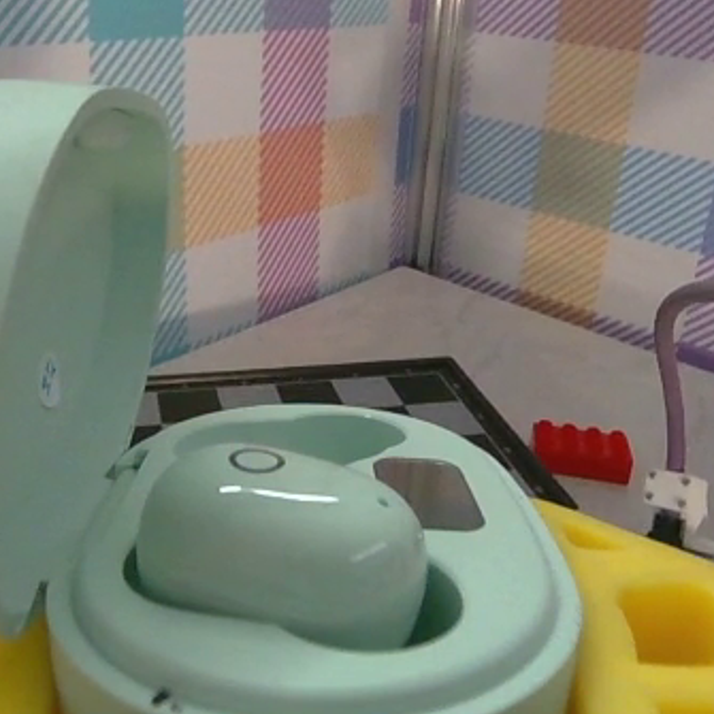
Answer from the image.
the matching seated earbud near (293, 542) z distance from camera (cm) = 6
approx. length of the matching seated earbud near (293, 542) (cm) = 2
